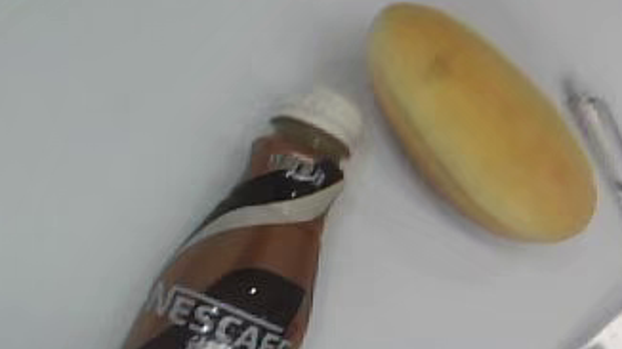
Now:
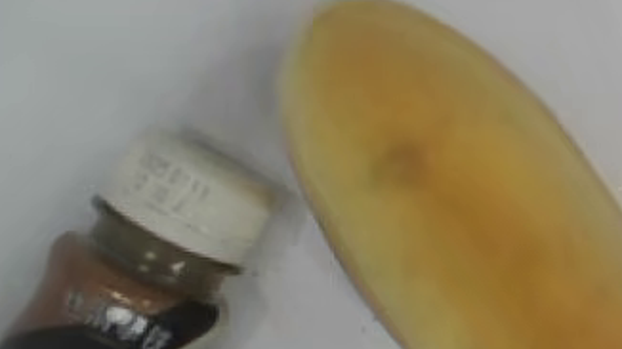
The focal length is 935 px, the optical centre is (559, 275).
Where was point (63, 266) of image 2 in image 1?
[263, 147]
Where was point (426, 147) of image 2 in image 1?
[450, 58]
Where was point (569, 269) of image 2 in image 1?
[527, 118]
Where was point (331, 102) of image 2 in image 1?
[401, 43]
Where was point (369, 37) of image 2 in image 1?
[414, 14]
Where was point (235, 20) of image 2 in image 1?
[327, 45]
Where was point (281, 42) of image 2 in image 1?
[352, 55]
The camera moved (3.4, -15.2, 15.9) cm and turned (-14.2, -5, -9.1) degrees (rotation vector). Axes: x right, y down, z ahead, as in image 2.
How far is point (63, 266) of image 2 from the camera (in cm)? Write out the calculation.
Match in image 1: (263, 147)
Lens distortion: too large to triangulate
Estimated depth ≈ 18.9 cm
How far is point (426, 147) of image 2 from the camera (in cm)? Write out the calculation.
Match in image 1: (450, 58)
Lens distortion: small
With the camera's turn undone = (450, 58) rotated by (14.2, 5, 9.1) degrees = (584, -214)
Disparity in y = -214 − 147 = -361 px
Pixels from centre = -214 − 275 = -489 px
Depth = (focal length × move down − pixels from centre × move ahead) / disparity = (935 × (-15.2) − (-489) × 15.9) / (-361) = (-14212 − (-7775.1)) / (-361) = -6436.9 / (-361) = 17.8 cm
